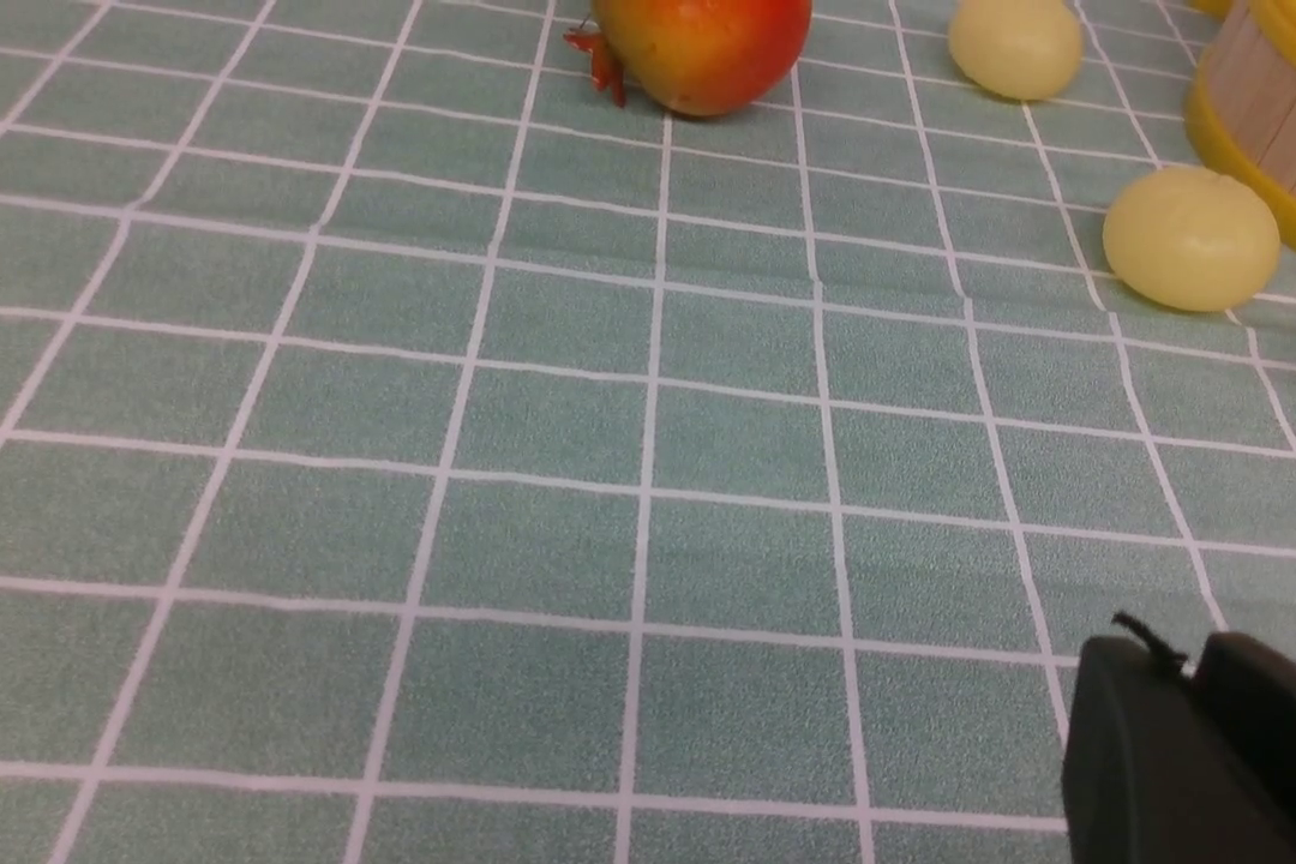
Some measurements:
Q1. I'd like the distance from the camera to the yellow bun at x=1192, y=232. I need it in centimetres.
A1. 33.3 cm

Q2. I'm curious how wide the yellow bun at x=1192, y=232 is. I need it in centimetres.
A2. 5.3 cm

